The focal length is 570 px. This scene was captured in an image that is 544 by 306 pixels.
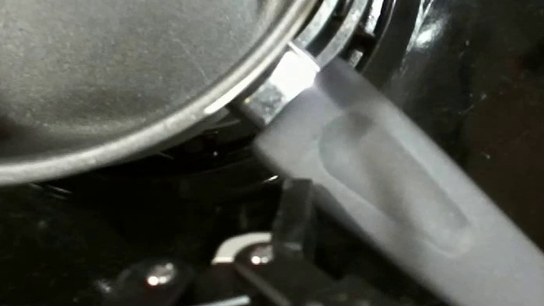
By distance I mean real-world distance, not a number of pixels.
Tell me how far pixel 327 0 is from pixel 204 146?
0.272 feet

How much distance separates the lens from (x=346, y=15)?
0.816 ft

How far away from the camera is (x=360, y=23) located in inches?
9.87

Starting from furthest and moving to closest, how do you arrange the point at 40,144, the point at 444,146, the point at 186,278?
1. the point at 444,146
2. the point at 40,144
3. the point at 186,278

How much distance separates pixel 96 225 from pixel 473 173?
16.6cm

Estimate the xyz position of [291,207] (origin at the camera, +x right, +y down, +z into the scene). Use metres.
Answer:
(0.005, 0.013, 0.140)

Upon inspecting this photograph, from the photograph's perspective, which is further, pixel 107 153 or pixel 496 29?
pixel 496 29

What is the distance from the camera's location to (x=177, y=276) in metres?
0.111

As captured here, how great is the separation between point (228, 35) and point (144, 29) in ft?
0.107

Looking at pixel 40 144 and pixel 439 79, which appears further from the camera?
pixel 439 79

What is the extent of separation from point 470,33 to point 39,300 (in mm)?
220

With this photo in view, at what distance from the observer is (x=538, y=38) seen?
263 millimetres

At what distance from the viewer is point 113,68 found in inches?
9.38

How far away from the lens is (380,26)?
0.836 ft

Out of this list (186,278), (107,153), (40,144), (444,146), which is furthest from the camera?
(444,146)

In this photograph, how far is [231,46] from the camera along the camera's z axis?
24.0 centimetres

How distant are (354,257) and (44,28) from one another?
6.18 inches

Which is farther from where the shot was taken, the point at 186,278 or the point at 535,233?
the point at 535,233

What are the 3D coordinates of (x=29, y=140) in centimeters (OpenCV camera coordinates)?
(-9.2, -0.5, 23.8)

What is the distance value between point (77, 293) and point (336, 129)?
0.435ft

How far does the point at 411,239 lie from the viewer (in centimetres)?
18.5

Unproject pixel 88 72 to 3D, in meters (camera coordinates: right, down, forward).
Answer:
(-0.071, -0.032, 0.238)

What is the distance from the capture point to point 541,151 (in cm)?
26.0
